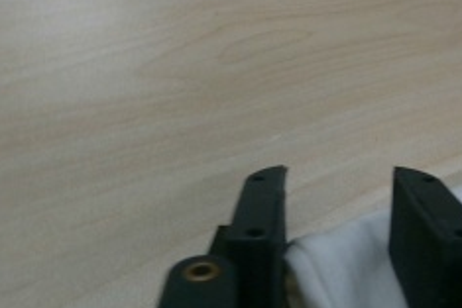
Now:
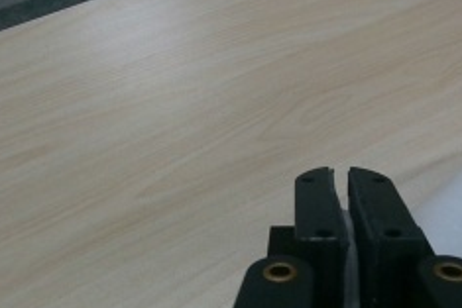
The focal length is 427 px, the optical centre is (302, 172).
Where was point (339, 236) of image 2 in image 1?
on the gripper
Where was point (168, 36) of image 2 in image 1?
out of view
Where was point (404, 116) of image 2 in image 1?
[394, 77]
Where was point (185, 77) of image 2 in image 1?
out of view
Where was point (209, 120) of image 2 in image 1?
[49, 30]
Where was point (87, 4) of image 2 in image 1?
out of view
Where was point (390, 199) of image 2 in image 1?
on the gripper
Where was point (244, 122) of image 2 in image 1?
[116, 43]
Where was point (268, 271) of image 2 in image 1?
on the gripper
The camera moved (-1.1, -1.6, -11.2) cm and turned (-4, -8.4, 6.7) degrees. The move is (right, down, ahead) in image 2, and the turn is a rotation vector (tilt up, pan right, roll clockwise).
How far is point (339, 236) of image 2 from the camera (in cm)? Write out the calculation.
Match in image 1: it moves with the camera, so can't triangulate
Depth ≈ 8.0 cm
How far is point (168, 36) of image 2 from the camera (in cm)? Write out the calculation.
Match in image 1: out of view, so can't triangulate
Depth ≈ 29.1 cm
